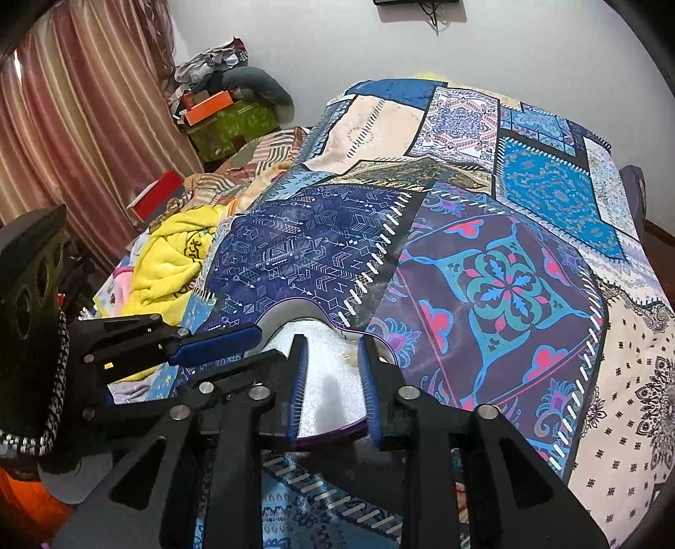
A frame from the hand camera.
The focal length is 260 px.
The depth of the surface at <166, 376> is 21.9 cm.
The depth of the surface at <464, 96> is 45.6 cm.
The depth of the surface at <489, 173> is 32.1 cm.
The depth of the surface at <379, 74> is 103.6 cm.
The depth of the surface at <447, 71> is 85.1 cm.
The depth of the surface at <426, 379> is 16.0 cm.
